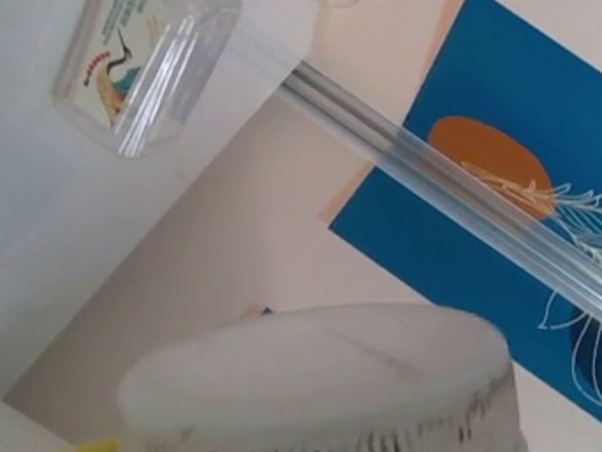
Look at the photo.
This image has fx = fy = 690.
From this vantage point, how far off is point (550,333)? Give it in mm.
753 mm
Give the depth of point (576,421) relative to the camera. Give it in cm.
72.2 cm
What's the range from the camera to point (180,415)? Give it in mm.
76 mm
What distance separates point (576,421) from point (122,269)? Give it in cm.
50.6 cm
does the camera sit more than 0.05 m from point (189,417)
yes
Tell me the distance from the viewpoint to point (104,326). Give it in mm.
712 mm
